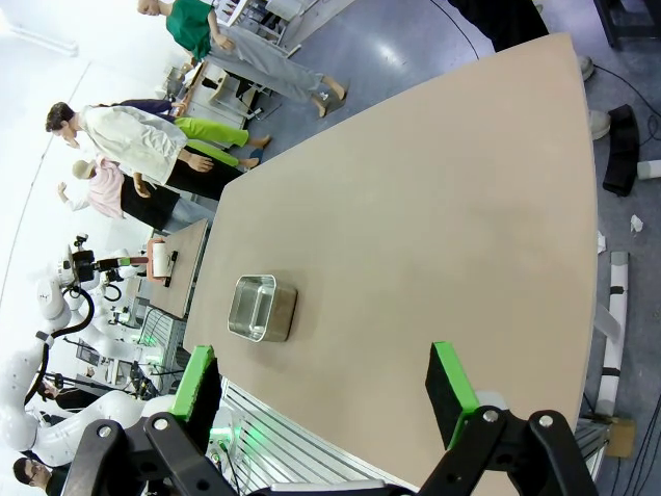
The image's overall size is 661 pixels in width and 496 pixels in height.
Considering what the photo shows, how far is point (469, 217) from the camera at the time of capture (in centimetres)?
44.5

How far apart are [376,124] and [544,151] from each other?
35.0cm

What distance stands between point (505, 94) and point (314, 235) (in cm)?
42.6

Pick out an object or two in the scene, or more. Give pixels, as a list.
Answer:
- pan (262, 309)

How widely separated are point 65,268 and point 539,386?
112.3 cm

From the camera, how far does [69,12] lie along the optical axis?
323.4 centimetres

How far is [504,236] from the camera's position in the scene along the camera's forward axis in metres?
0.40

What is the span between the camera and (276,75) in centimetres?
242.7

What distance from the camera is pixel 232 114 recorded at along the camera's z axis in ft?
14.61

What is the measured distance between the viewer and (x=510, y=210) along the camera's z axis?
15.67 inches

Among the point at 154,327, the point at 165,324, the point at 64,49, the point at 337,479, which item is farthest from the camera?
the point at 64,49

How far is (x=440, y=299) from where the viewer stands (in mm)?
443

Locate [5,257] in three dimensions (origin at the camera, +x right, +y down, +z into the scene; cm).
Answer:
(-372.4, 8.4, 315.7)

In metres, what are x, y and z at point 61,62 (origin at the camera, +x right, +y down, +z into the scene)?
(-3.410, -2.372, 3.492)

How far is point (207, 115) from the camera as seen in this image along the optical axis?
4294mm

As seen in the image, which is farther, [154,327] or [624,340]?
[154,327]

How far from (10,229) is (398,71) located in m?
4.34

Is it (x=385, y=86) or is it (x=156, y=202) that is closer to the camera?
(x=385, y=86)
